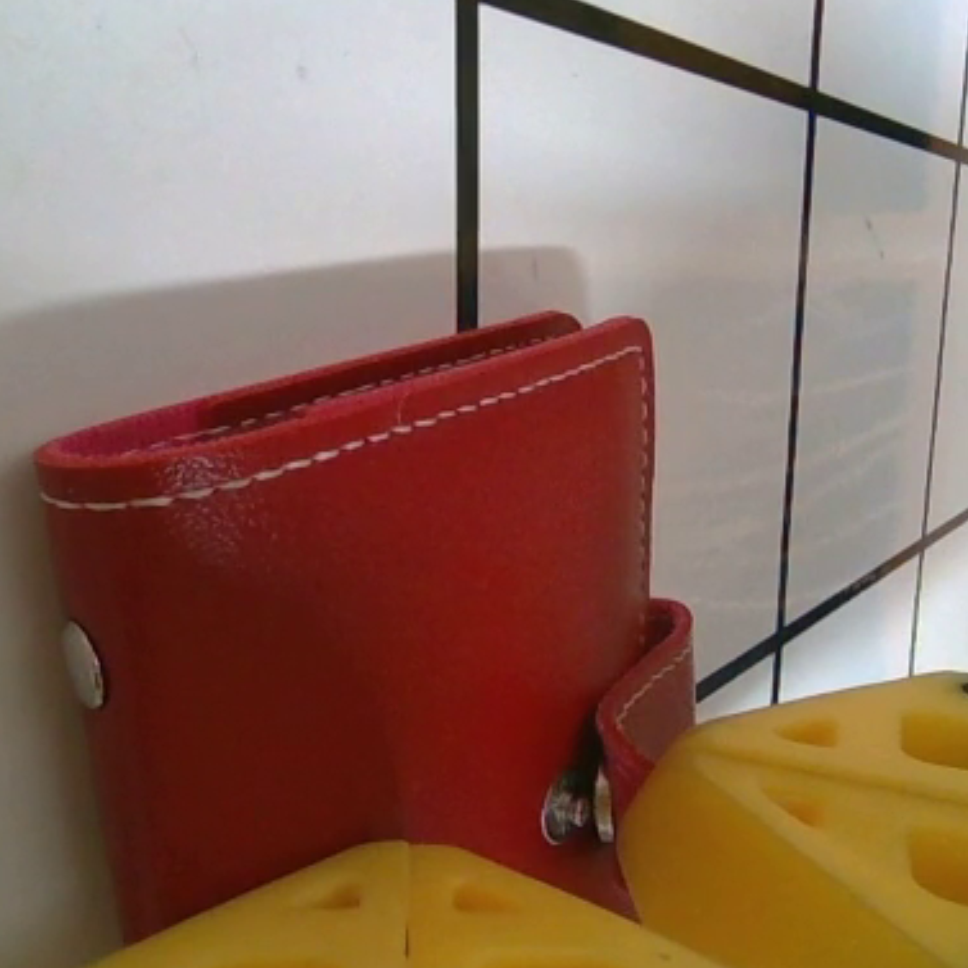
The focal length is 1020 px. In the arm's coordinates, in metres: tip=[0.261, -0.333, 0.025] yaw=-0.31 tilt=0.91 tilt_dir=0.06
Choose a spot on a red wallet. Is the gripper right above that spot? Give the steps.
Red wallet: pixel (355, 584)
Going straight down, the gripper lands at: (291, 843)
Gap right in the image: about -0.007 m, after correcting for the viewing angle (in raw pixels, the point is right of the landing spot)
Gap up in the image: about 0.030 m
Image right, in the arm's axes = (cos(yaw), sin(yaw)) = (cos(-0.31), sin(-0.31)) = (0.952, -0.305)
Image up, in the arm's axes = (-sin(yaw), cos(yaw)) = (0.305, 0.952)
Move = gap right * image right + gap up * image up = -0.007 * (0.952, -0.305) + 0.030 * (0.305, 0.952) = (0.002, 0.031) m
New position = tip + move = (0.261, -0.333) + (0.002, 0.031) = (0.263, -0.302) m
Length of the move = sqrt(0.002^2 + 0.031^2) = 0.031 m
Lined up (within 0.02 m)? 0.031 >= 0.02, so no
